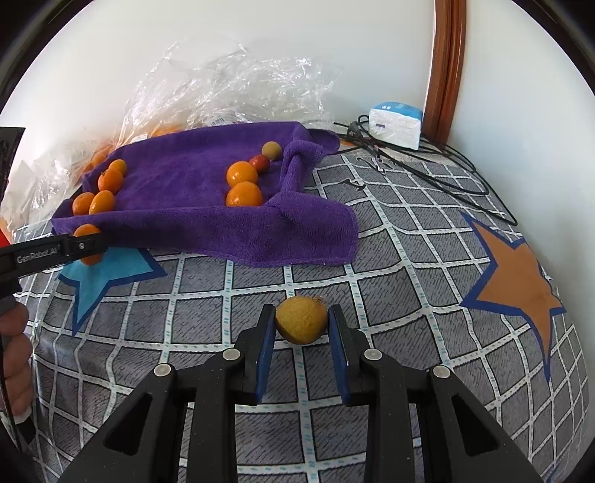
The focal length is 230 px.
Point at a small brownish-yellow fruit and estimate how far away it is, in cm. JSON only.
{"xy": [300, 317], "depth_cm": 9.9}
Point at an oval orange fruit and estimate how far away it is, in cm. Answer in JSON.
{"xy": [244, 193], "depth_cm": 17.8}
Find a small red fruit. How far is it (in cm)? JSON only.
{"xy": [261, 163], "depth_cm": 23.2}
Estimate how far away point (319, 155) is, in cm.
20.6
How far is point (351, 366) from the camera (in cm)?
7.0
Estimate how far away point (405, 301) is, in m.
0.135
